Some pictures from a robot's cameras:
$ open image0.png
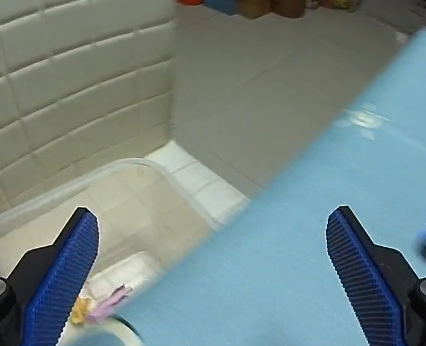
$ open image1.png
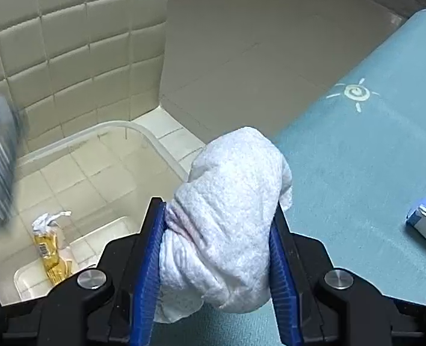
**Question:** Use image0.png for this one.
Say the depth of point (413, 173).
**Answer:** 10.0 inches

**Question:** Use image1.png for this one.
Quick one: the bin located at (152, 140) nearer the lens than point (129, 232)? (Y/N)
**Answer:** Y

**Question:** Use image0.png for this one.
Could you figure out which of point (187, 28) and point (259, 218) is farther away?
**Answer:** point (187, 28)

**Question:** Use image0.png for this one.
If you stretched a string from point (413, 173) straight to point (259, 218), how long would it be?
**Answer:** 5.1 inches

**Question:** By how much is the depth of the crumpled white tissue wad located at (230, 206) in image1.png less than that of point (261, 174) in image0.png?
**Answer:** 46.5 inches

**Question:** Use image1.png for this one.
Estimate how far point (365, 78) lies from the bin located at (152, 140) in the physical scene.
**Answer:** 9.4 inches

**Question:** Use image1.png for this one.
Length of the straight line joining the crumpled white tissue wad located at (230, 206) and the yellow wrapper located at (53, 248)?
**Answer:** 15.5 inches

